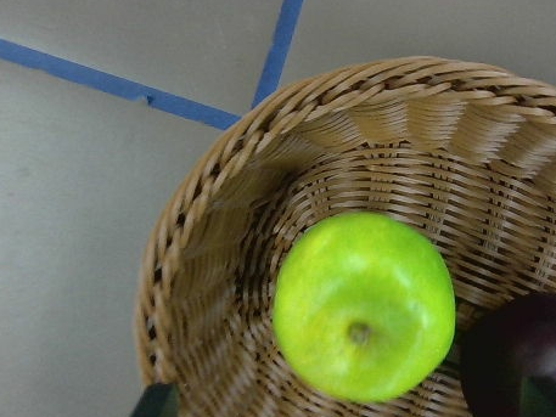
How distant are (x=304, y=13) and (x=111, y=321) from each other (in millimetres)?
198

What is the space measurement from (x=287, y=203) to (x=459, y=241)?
9.4 cm

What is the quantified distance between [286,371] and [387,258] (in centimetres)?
10.9

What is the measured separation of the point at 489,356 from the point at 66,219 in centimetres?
22.7

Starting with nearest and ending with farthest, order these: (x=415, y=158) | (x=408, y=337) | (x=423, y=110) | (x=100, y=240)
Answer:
(x=408, y=337), (x=423, y=110), (x=415, y=158), (x=100, y=240)

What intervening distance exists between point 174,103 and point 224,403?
0.510 ft

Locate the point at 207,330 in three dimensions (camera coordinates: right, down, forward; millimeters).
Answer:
(-35, 60, 283)

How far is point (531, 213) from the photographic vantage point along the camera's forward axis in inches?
11.63

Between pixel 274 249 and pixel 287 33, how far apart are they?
0.114 metres

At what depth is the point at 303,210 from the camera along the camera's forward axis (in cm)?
29.6

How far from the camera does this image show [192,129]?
304 mm

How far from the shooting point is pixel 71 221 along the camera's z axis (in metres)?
0.313

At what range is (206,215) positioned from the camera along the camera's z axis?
0.818 ft

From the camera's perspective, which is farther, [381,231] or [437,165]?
[437,165]

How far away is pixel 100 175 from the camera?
30.9cm

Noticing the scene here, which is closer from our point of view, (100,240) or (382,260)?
(382,260)

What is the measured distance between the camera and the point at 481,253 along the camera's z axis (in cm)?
30.0

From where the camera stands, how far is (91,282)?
0.317 m

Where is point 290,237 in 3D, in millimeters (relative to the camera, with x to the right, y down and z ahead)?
(6, 15, 296)

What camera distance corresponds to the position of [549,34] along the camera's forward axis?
293mm

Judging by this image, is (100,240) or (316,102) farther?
(100,240)

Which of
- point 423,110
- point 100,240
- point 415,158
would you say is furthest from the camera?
point 100,240

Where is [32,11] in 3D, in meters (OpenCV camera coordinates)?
(-0.128, -0.103, 0.297)
